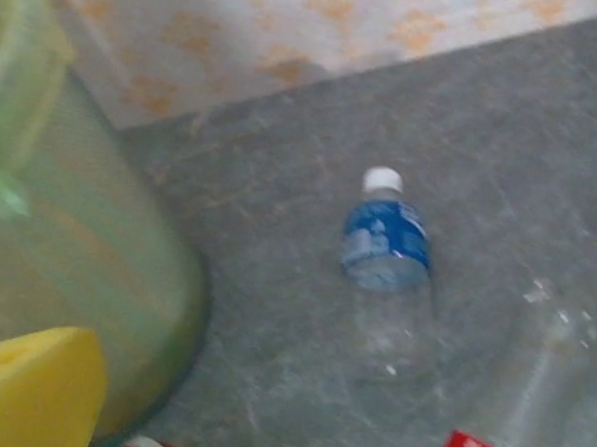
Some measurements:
[INFO] end effector approach offset of the white cap (mm): 342
[INFO] side offset from the jaws to the white cap (mm): left 7
[INFO] the yellow-lined bin at column 38, row 233 left/right of gripper: left
[INFO] gap fingertips the blue-labelled bottle (mm): 317
[INFO] fingers to the yellow-lined bin at column 38, row 233 forward along the gripper's axis (mm): 161
